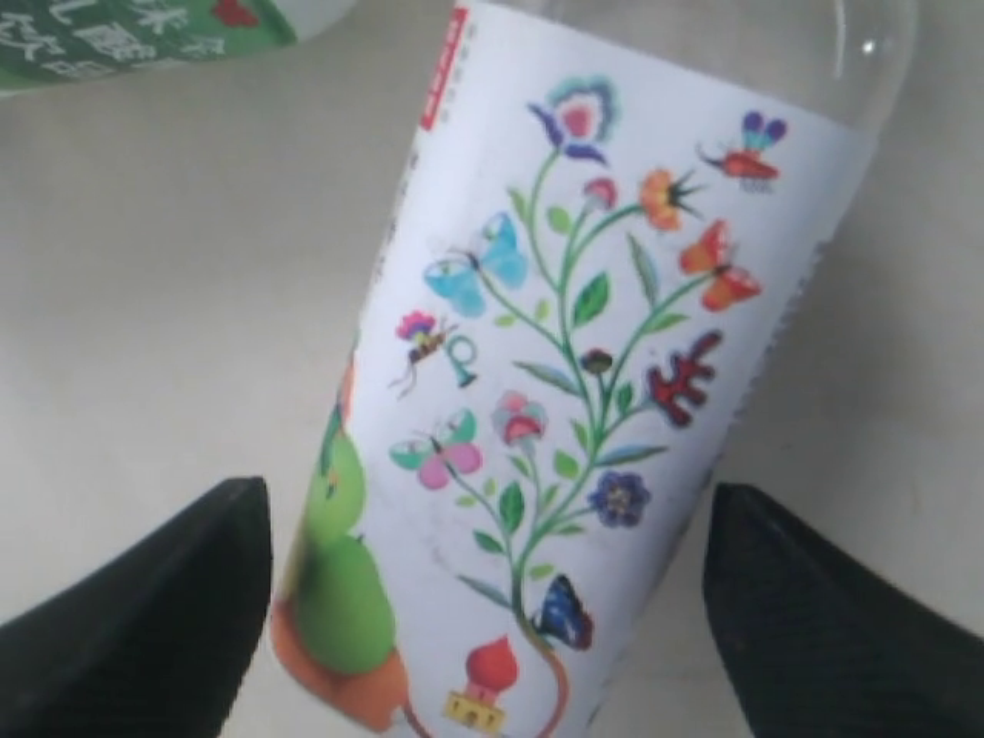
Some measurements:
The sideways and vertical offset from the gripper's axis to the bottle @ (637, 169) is 1.7 cm right and 5.8 cm up.
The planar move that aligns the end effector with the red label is 0.7 cm left and 7.3 cm up.
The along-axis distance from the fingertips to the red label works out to 1.1 cm.
